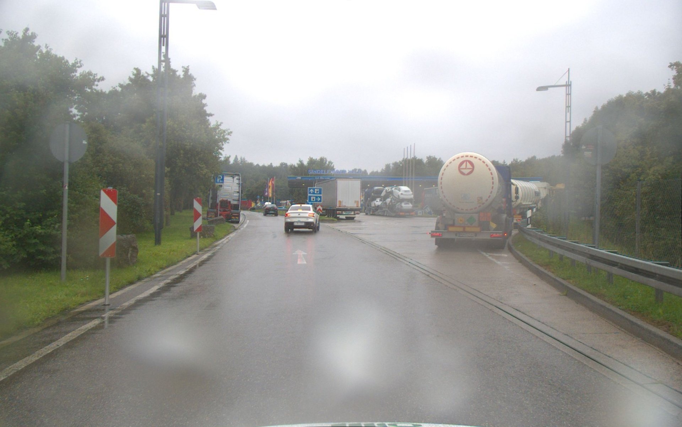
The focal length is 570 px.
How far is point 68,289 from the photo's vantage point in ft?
29.5

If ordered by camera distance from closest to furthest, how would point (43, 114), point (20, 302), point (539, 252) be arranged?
point (20, 302) < point (43, 114) < point (539, 252)

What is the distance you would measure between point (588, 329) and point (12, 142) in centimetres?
1062

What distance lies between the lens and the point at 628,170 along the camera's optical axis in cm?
4522

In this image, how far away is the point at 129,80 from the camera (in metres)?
40.4

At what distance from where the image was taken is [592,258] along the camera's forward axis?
9.97 meters

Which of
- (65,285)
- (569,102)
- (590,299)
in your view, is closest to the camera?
(590,299)

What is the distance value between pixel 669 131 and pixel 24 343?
61.4 ft

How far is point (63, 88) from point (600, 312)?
12043mm

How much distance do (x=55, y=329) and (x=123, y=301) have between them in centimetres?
99

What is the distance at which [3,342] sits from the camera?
6.42 meters

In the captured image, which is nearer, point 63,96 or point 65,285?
point 65,285

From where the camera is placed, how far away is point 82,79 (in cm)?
1350

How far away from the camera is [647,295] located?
8.18m

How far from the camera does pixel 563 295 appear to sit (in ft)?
31.6

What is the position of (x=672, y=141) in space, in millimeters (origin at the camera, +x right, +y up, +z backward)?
(11024, 2216, -19404)

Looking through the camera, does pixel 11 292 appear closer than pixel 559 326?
No

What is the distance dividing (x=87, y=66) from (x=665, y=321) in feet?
42.2

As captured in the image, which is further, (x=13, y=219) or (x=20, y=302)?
(x=13, y=219)

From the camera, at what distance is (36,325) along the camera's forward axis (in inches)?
284

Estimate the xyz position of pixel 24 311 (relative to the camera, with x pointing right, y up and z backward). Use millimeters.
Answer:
(-4198, -1264, -7469)

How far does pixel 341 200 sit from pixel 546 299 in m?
47.8

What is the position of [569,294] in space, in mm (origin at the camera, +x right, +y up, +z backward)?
(3888, -1405, -9983)
